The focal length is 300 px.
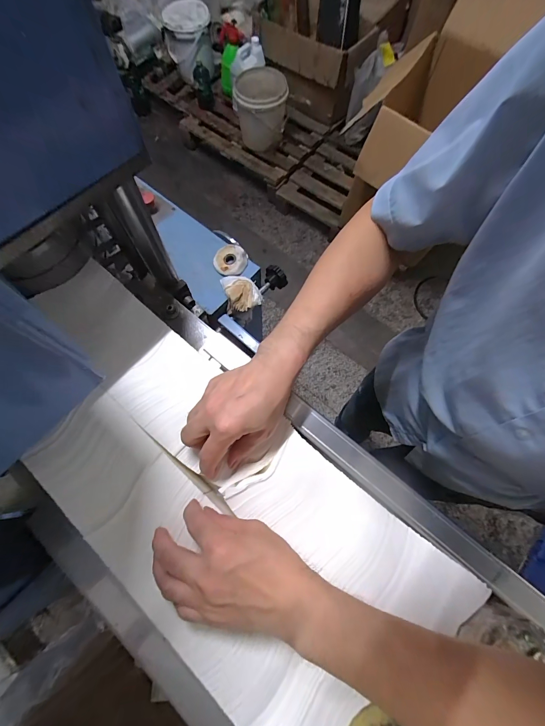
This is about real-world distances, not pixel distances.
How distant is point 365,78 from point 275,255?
76.6 cm

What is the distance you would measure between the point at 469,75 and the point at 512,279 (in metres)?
1.50

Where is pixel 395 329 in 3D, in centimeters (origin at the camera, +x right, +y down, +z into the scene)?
(57.5, -15.8, 142.0)

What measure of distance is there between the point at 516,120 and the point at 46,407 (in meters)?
0.53

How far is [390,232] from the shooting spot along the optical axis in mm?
327

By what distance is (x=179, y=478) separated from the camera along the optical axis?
340 mm

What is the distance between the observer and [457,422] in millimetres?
359

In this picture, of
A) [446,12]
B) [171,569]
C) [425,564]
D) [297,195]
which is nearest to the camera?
[171,569]

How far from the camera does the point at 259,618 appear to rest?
240 millimetres

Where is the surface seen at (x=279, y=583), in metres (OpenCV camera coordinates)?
(0.006, 0.177, 0.243)

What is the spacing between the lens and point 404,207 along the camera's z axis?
30.0cm

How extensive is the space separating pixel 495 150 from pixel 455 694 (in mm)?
369

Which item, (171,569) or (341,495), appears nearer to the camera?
(171,569)

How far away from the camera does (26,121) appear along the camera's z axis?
325mm

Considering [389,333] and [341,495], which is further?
[389,333]

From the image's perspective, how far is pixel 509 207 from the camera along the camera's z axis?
23.4 cm

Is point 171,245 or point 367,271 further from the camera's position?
point 171,245

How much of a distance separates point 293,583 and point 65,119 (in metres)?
0.50

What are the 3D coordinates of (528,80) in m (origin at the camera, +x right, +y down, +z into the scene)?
(0.158, -0.174, 0.186)

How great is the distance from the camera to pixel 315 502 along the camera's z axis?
33.8 centimetres

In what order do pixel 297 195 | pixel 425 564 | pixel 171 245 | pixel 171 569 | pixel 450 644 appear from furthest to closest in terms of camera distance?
pixel 297 195
pixel 171 245
pixel 425 564
pixel 171 569
pixel 450 644

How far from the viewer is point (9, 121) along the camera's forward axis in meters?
0.33

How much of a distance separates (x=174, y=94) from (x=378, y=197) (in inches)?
96.93
